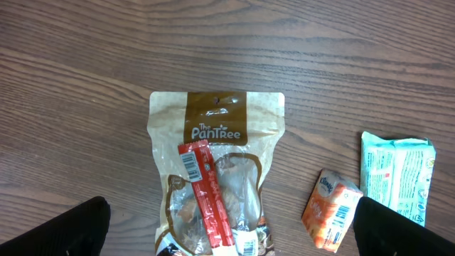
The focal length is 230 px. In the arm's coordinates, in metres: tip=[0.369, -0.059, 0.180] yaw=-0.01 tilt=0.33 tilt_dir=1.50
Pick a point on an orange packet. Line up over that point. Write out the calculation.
Orange packet: pixel (329, 212)
Spot straight below the gripper: (224, 140)
Gap right in the image ≈ 0.111 m
Gap up in the image ≈ -0.074 m
Image right, in the arm's axes = (cos(yaw), sin(yaw)) = (cos(-0.01), sin(-0.01)) = (1.000, -0.010)
Image up, in the arm's axes = (-sin(yaw), cos(yaw)) = (0.010, 1.000)
Move = gap right × image right + gap up × image up = 0.111 × (1.000, -0.010) + (-0.074) × (0.010, 1.000) = (0.110, -0.075) m
Goal = tip + move = (0.369, -0.059) + (0.110, -0.075) = (0.479, -0.134) m
Distance to move = √(0.110² + (-0.075)²) = 0.133 m
Already lined up (within 0.02 m)? 0.133 ≥ 0.02, so no
